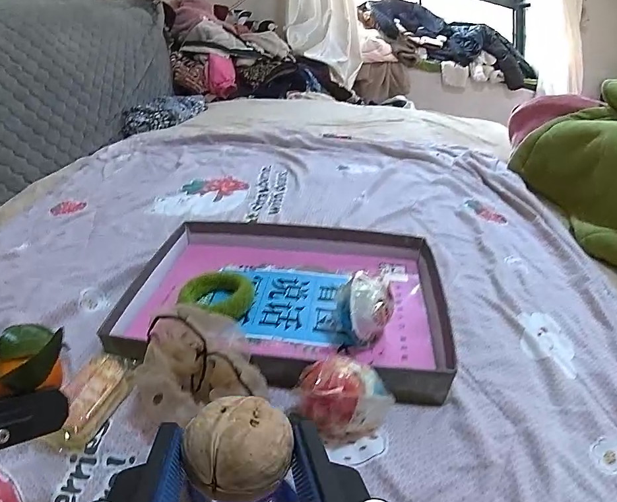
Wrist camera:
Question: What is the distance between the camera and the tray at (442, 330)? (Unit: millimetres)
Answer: 350 mm.

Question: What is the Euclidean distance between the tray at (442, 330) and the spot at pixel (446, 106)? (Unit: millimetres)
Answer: I'd say 2684 mm.

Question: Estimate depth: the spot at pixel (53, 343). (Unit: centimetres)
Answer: About 13.4 cm.

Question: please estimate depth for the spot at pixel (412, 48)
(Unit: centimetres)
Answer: It's roughly 254.7 cm from the lens.

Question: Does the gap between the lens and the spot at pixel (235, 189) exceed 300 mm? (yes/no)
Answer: Yes

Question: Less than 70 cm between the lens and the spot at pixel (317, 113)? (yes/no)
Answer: No

